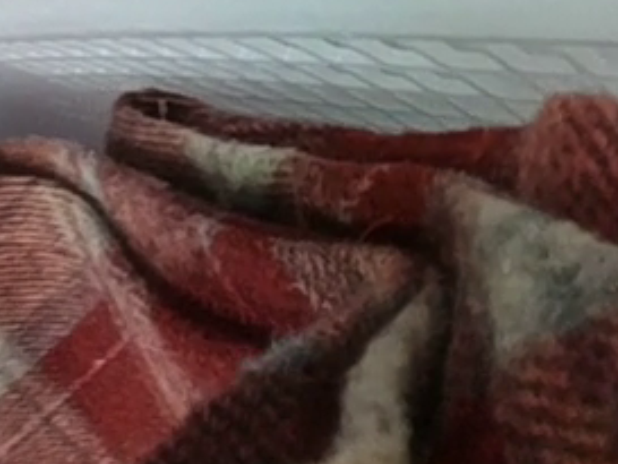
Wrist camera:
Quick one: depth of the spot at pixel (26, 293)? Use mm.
160 millimetres

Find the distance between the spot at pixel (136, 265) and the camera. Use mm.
138 millimetres

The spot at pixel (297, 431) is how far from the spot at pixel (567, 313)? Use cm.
2.6 centimetres

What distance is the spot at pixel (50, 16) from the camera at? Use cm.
14.5 centimetres

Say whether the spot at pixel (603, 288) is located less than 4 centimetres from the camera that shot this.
no

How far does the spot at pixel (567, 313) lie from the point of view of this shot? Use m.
0.064 metres

